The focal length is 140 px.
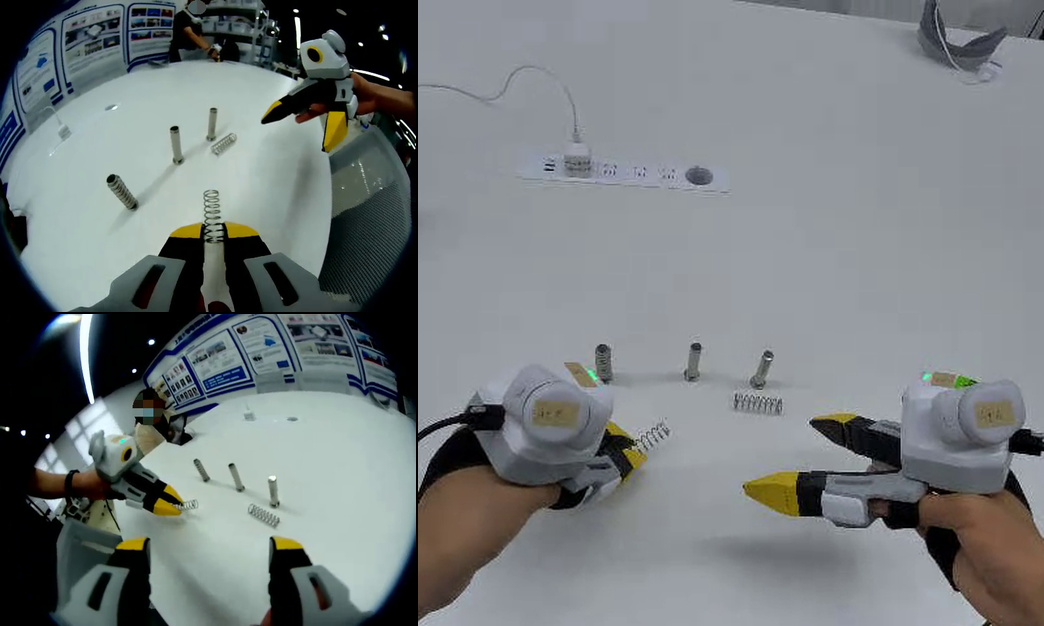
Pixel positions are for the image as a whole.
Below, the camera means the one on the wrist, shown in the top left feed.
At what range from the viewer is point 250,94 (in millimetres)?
444

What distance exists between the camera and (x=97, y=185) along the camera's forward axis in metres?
0.153

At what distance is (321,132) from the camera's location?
1.053ft

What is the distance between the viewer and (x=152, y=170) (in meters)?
0.184

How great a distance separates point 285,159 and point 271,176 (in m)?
0.059

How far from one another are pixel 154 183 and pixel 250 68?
1.266 meters

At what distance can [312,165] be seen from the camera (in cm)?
21.7

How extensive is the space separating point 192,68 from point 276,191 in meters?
0.911

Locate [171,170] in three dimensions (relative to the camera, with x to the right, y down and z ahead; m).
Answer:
(-0.054, 0.016, 0.187)

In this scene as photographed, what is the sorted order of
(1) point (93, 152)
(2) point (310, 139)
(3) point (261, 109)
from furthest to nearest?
(3) point (261, 109) > (2) point (310, 139) > (1) point (93, 152)

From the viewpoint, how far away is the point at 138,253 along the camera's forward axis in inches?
4.19

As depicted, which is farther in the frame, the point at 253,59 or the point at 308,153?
the point at 253,59

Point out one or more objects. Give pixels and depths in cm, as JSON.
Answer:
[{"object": "held spring", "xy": [211, 209], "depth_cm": 15.3}]

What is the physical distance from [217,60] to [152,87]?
1.038 metres

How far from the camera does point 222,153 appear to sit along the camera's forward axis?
8.59 inches

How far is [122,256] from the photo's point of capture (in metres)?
0.098

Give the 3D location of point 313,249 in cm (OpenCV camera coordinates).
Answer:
(13.3, 11.6, 11.2)
